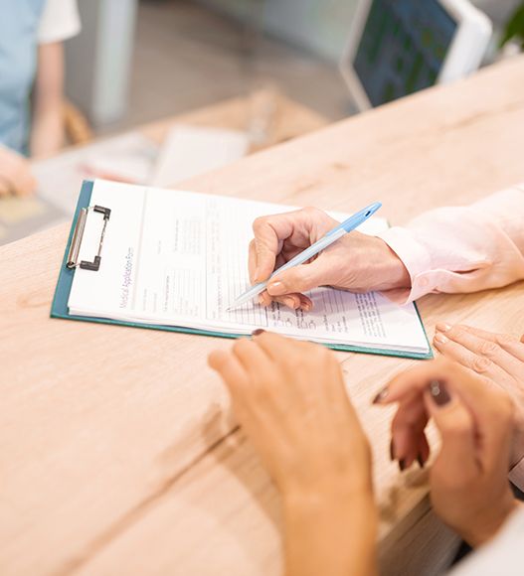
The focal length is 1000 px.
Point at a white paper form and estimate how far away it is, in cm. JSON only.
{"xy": [212, 273], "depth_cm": 78.6}
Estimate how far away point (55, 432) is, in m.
0.651
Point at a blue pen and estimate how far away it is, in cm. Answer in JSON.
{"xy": [310, 251], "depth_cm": 77.4}
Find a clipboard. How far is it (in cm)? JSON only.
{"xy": [94, 266], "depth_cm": 75.8}
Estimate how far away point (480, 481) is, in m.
0.650
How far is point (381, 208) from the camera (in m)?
0.924
